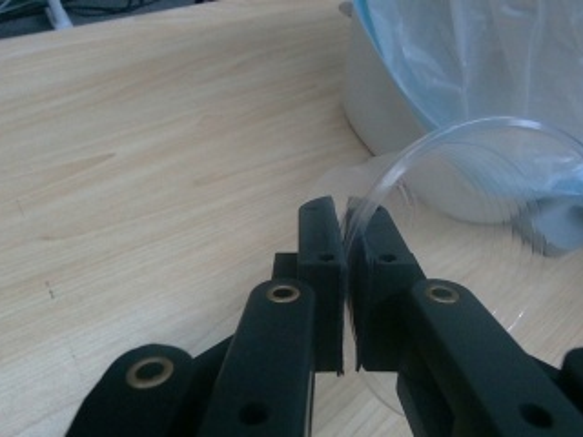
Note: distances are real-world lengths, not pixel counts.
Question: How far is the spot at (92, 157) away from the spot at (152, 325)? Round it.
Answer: About 14 cm.

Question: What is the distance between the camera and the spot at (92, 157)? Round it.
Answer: About 27 cm.

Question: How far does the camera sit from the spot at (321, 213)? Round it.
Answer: About 11 cm.

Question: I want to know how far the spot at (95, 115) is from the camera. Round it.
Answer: About 30 cm.

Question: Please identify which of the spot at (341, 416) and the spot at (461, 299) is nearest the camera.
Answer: The spot at (461, 299).

